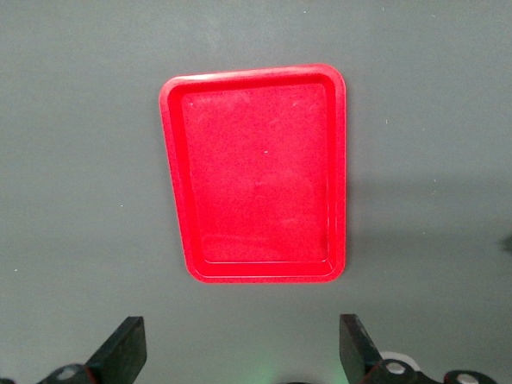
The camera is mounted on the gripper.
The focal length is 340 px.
Measured at the fingertips, my distance to the shallow red plastic tray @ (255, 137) is 15.0 inches.
